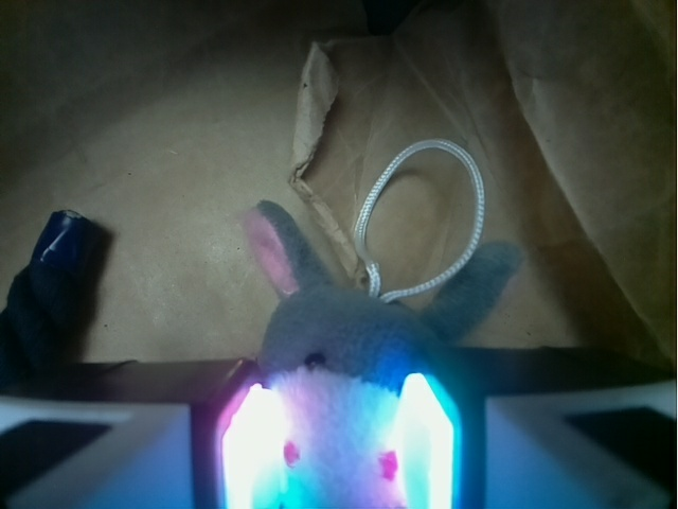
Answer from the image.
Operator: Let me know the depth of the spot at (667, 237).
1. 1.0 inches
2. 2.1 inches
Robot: 2.
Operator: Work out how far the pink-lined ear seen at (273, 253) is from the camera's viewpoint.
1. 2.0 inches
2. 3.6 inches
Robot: 2.
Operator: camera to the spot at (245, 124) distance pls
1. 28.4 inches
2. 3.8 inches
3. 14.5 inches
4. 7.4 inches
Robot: 2.
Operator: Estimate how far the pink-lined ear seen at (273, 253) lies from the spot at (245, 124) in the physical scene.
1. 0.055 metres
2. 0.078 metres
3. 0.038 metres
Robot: 3.
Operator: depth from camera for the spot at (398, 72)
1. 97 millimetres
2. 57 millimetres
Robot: 1.
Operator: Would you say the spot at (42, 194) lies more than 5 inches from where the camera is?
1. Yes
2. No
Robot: 2.
